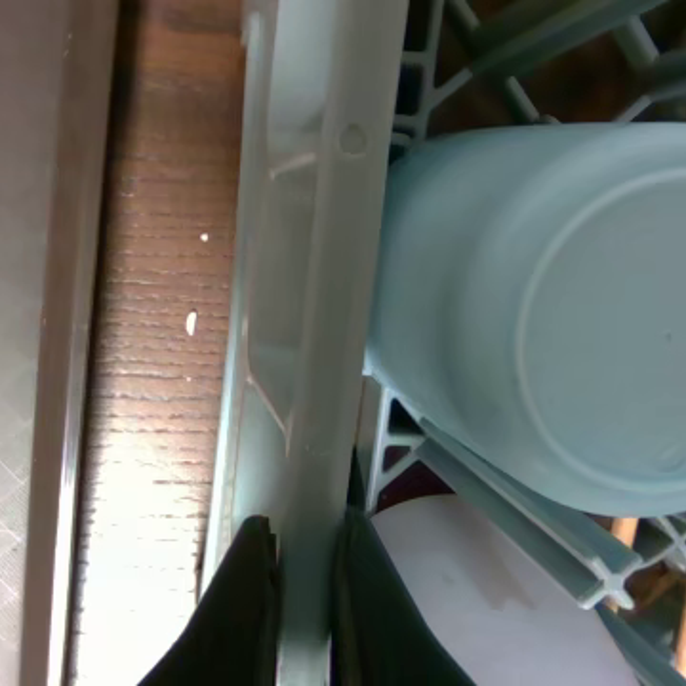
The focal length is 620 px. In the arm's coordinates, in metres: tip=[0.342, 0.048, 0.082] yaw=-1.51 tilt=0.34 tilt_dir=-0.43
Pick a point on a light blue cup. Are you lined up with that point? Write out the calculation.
Light blue cup: at (614, 322)
Spot straight below the gripper: (236, 419)
Error right in the picture ≈ 0.040 m
Error up in the picture ≈ 0.039 m
Picture right, in the arm's axes = (cos(yaw), sin(yaw)) = (cos(-1.51), sin(-1.51)) = (0.061, -0.998)
Picture up, in the arm's axes = (-sin(yaw), cos(yaw)) = (0.998, 0.061)
Move = error right × picture right + error up × picture up = 0.040 × (0.061, -0.998) + 0.039 × (0.998, 0.061) = (0.041, -0.038) m
Target = tip + move = (0.342, 0.048) + (0.041, -0.038) = (0.383, 0.010) m
Distance to move = √(0.041² + (-0.038)²) = 0.056 m
Lined up (within 0.02 m)? 0.056 ≥ 0.02, so no
